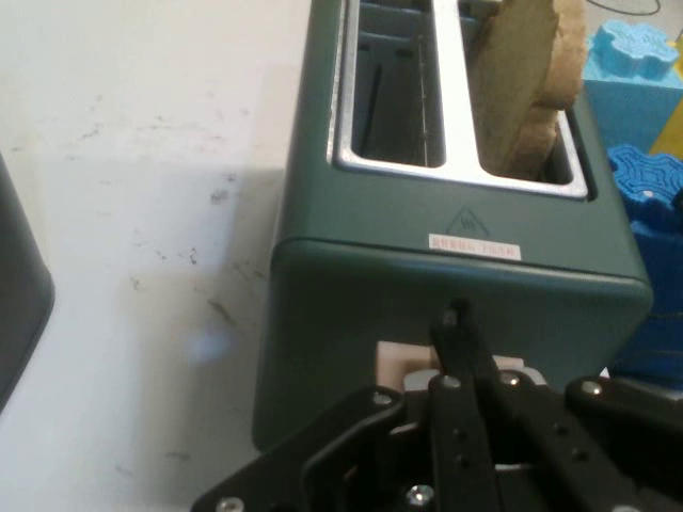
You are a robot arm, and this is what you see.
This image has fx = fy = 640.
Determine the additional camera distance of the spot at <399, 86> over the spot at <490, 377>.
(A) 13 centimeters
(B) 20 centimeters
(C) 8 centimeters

B

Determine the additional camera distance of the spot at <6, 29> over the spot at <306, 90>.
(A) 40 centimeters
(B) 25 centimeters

B

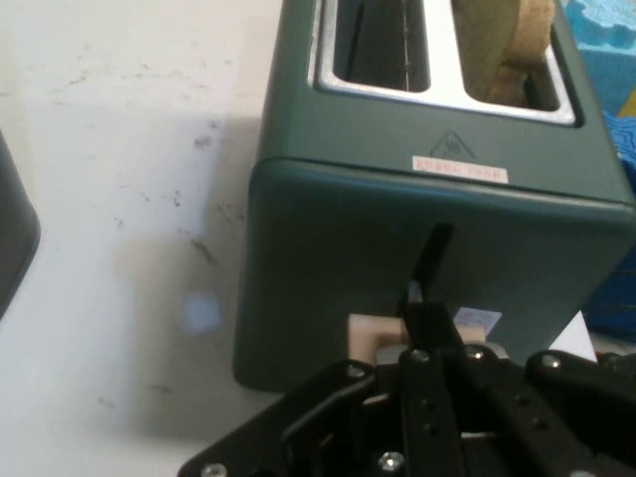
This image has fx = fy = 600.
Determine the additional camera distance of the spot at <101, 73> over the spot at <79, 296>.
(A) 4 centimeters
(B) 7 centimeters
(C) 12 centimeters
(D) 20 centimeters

C

